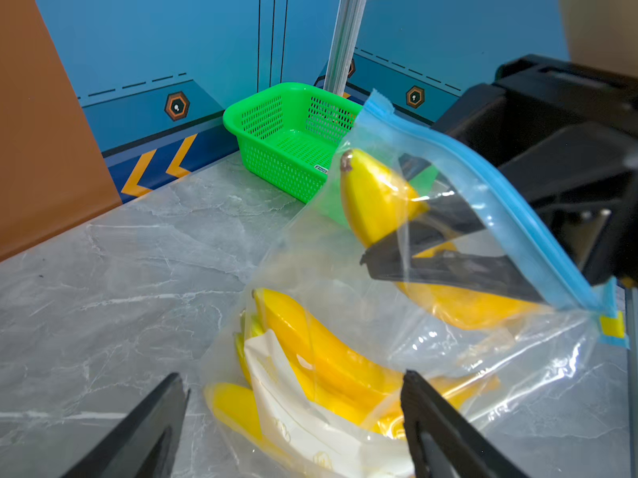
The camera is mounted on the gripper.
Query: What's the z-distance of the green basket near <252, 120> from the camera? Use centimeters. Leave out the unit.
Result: 52.9
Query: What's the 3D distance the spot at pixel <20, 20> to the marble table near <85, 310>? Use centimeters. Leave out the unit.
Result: 29.8
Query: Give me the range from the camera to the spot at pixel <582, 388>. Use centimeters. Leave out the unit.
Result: 38.8
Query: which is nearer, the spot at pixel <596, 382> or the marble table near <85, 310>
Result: marble table near <85, 310>
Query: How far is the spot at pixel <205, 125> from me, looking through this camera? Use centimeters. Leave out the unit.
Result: 48.9
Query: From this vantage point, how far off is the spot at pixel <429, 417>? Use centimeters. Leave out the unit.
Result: 8.3
